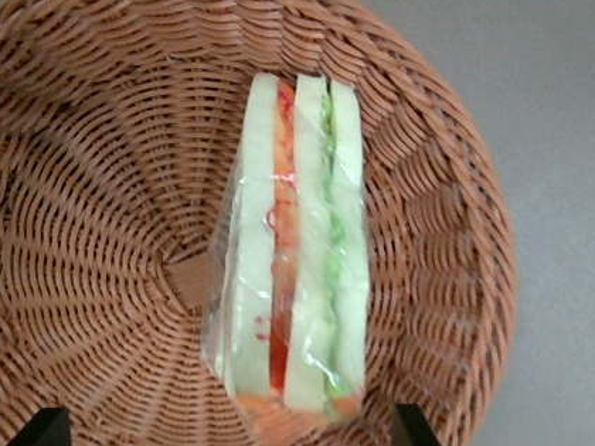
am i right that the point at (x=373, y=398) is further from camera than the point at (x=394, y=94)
yes
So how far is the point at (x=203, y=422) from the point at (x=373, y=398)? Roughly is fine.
The Euclidean distance from the point at (x=203, y=422) to the point at (x=373, y=398) measures 9 centimetres.
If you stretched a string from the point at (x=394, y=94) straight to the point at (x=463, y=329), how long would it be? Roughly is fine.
The point at (x=463, y=329) lies at a distance from the point at (x=394, y=94) of about 11 centimetres.
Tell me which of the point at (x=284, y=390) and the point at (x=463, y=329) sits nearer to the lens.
In this photo, of the point at (x=284, y=390) and the point at (x=463, y=329), the one closer to the camera is the point at (x=284, y=390).
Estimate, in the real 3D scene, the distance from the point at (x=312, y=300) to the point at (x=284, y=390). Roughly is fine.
The actual distance between the point at (x=312, y=300) and the point at (x=284, y=390) is close to 4 centimetres.
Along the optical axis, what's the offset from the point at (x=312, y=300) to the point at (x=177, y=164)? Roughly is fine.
The point at (x=177, y=164) sits deeper in the scene than the point at (x=312, y=300), by 8 centimetres.
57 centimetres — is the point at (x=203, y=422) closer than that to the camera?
yes
